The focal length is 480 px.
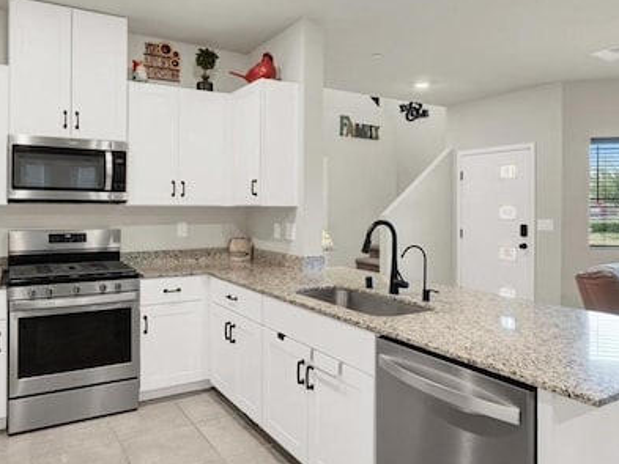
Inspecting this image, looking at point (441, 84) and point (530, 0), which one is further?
point (441, 84)

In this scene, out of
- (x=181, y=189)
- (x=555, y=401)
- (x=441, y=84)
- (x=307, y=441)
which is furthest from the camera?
(x=441, y=84)

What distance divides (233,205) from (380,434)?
213cm

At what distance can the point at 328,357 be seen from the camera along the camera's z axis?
2.23 m

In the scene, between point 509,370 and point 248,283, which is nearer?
point 509,370

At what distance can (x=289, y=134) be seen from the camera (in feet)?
10.9

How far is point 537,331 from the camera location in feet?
6.43

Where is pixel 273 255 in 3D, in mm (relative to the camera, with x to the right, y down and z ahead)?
(-296, 176, 3758)

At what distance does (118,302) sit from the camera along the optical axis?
3.01 metres

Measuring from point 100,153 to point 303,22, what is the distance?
166 cm

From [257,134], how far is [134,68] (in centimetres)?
106

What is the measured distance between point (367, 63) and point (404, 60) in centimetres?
32

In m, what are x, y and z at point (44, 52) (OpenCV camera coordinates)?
(-1.70, -1.15, 2.87)

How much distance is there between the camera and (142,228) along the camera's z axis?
3651 mm

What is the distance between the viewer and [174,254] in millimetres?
3792

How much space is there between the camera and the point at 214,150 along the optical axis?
143 inches

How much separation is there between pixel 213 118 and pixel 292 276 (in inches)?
53.5

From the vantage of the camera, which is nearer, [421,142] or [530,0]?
[530,0]

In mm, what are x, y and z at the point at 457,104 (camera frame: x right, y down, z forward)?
(1888, -1670, 6417)

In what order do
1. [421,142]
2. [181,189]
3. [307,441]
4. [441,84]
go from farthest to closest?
[421,142] → [441,84] → [181,189] → [307,441]

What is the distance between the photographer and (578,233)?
5427 mm

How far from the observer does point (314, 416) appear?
2343 millimetres

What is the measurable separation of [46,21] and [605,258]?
5.61 m
